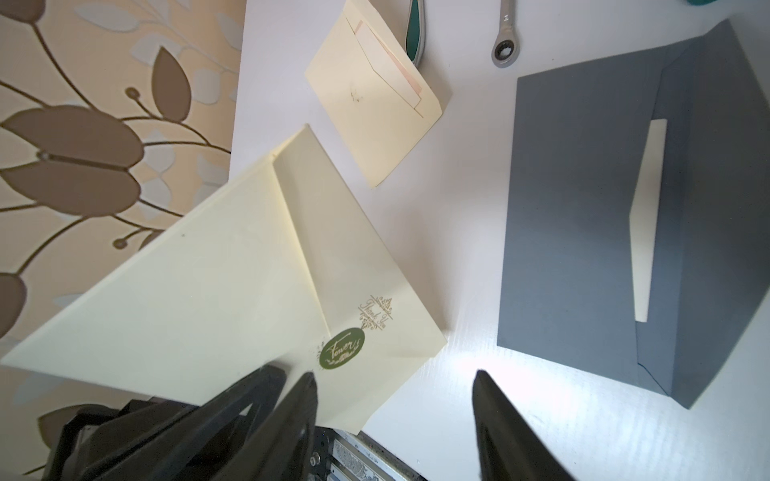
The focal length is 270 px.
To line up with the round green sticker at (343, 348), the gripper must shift left.
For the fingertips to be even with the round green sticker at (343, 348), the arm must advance six centimetres.
